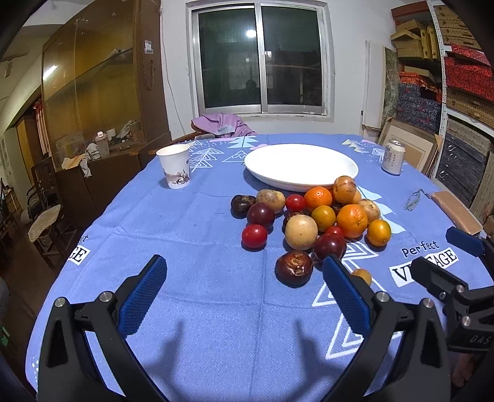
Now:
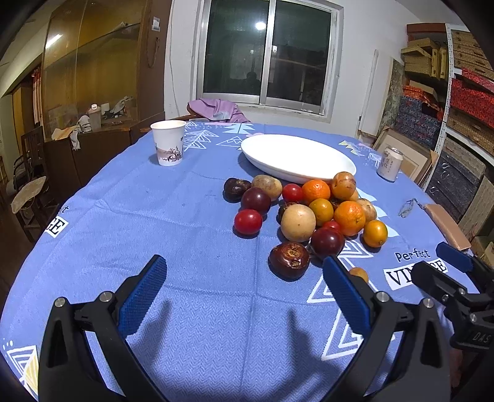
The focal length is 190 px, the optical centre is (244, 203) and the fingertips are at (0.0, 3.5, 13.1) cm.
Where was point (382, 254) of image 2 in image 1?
[387, 251]
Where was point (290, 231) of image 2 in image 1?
[293, 241]
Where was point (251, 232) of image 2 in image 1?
[258, 245]
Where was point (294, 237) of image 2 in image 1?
[297, 245]
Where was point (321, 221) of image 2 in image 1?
[324, 227]
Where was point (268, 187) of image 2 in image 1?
[271, 201]
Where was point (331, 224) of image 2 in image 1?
[333, 229]
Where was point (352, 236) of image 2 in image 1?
[356, 238]
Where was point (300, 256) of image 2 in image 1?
[303, 263]
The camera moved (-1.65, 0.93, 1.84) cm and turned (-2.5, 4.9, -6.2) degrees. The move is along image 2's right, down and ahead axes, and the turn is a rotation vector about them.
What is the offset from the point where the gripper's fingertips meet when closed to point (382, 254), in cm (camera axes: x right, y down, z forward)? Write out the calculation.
Match in image 1: (387, 251)
Lens distortion: noticeable, but triangulation still works here
Corrected for the turn = (387, 251) rotated by (2.5, -4.9, 6.2) degrees = (357, 253)
Shift in x = 357 − 382 = -25 px
Pixels from centre = 357 − 244 = 113 px
Depth = (focal length × move right − pixels from centre × move ahead) / shift = (190 × (-1.65) − 113 × 1.84) / (-25) = (-313.5 − 207.92) / (-25) = -521.42 / (-25) = 20.9 cm
Right of the camera ≈ 19.4 cm
Down from the camera ≈ 7.0 cm
From the fingertips = (right, down, depth) − fingertips = (19.4, 7.0, 20.9) − (0.0, 3.5, 13.1) = (19.4, 3.5, 7.8) cm
Is that point where the fingertips would close? no
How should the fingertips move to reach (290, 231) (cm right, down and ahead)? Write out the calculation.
Match in image 1: (293, 241)
Lens distortion: small
Corrected for the turn = (293, 241) rotated by (2.5, -4.9, 6.2) degrees = (272, 236)
Shift in x = 272 − 290 = -18 px
Pixels from centre = 272 − 244 = 28 px
Depth = (focal length × move right − pixels from centre × move ahead) / shift = (190 × (-1.65) − 28 × 1.84) / (-18) = (-313.5 − 51.52) / (-18) = -365.02 / (-18) = 20.3 cm
Right of the camera ≈ 5.1 cm
Down from the camera ≈ 3.0 cm
From the fingertips = (right, down, depth) − fingertips = (5.1, 3.0, 20.3) − (0.0, 3.5, 13.1) = (5.1, -0.5, 7.2) cm
Is that point where the fingertips would close? no
